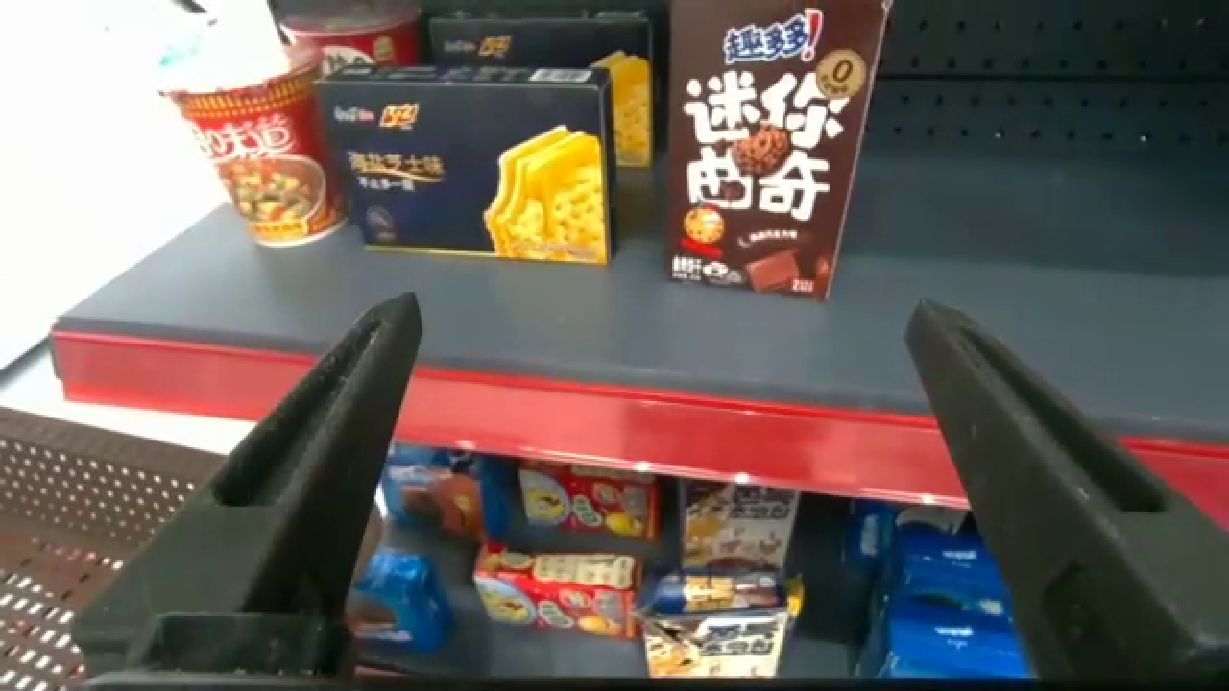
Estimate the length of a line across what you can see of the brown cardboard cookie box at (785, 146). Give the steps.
True span ≈ 8.5 cm
Opposite edges: (671, 143), (859, 149)
Span in pixels = √((859 - 671)² + (149 - 143)²) = 188 px
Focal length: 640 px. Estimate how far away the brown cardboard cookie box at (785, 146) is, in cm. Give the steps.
Distance from the camera = focal length × true span / span in pixels = 640 × 8.5 / 188 = 28.9 cm
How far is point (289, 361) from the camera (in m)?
0.318
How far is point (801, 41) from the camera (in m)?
0.261
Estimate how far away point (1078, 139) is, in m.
0.463
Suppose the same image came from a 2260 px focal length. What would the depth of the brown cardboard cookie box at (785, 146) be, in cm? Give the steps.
Distance from the camera = focal length × true span / span in pixels = 2260 × 8.5 / 188 = 102.2 cm
